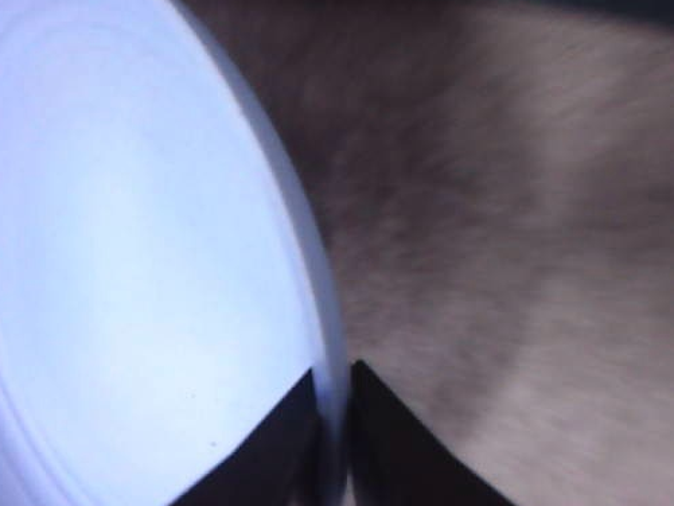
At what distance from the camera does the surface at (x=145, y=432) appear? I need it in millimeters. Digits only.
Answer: 176
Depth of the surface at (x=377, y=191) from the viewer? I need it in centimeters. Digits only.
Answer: 17
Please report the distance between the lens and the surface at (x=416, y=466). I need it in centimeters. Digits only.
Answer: 8
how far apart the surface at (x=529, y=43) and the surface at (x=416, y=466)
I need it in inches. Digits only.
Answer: 4
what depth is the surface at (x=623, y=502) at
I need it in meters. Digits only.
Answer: 0.15
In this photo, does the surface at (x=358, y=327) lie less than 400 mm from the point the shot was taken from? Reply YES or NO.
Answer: YES.
